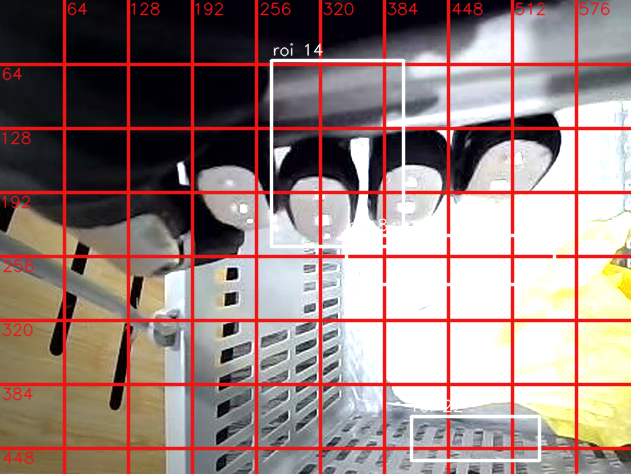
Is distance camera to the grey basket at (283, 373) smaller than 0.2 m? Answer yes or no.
No

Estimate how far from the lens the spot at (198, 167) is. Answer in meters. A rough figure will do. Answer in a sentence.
It's roughly 0.07 m from the lens.

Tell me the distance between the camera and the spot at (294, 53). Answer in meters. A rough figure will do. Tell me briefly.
Somewhere near 0.06 m.

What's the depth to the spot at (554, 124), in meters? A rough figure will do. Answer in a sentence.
I'd say 0.07 m.

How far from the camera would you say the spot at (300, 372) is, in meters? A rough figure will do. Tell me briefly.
Roughly 0.30 m from the viewpoint.

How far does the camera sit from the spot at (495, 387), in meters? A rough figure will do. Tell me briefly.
Close to 0.30 m.

